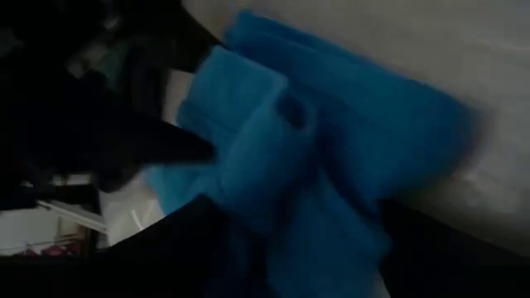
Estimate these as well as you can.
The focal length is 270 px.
What lateral correction lines the TCP up with the cloth at pixel (334, 133)?

1.7 cm right.

In the direction the fingers point, how far is the cloth at pixel (334, 133) ahead of the jaws?

Around 0.6 cm.

